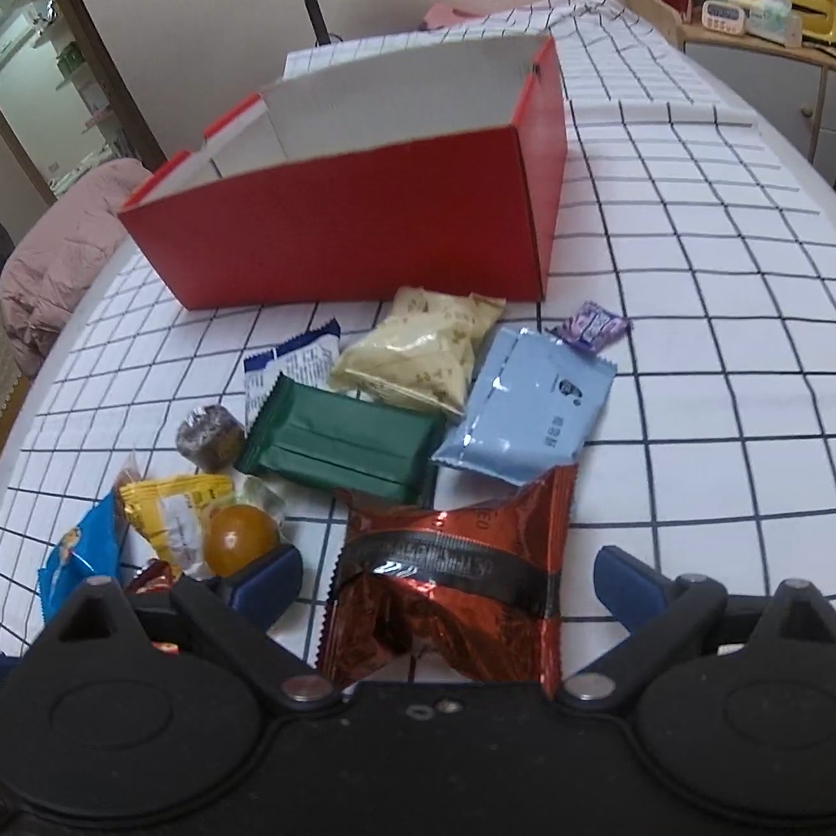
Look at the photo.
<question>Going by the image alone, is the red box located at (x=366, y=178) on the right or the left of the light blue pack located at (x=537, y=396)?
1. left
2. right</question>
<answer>1</answer>
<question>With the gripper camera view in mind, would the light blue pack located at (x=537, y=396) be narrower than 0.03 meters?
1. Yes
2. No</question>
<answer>2</answer>
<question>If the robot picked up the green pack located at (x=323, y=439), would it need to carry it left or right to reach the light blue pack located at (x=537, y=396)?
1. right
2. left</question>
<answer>1</answer>
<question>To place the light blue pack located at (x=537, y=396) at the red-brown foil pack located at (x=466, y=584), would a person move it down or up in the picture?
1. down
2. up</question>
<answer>1</answer>
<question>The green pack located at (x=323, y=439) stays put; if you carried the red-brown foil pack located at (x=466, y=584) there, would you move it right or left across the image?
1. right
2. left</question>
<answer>2</answer>
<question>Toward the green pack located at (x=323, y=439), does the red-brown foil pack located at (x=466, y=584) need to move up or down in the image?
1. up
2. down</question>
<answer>1</answer>
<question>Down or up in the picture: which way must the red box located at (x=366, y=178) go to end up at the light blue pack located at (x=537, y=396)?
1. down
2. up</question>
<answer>1</answer>
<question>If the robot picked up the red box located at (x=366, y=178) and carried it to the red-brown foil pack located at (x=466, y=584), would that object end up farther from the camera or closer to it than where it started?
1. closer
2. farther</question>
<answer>1</answer>
